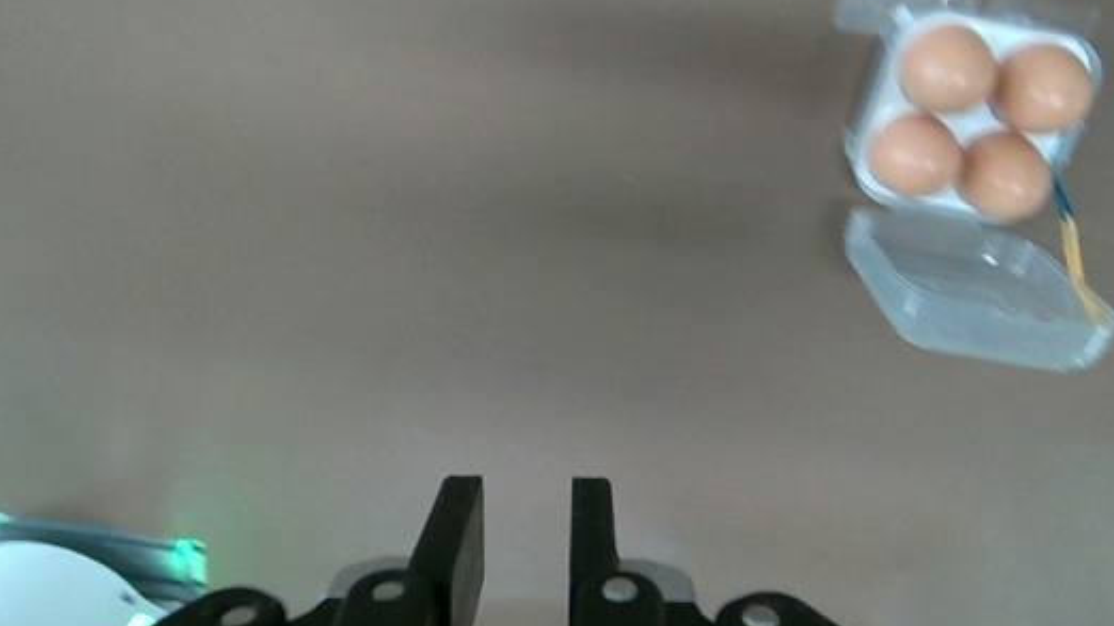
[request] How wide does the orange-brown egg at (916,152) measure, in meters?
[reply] 0.041 m
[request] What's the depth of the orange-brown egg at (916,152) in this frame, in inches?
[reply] 15.6 in
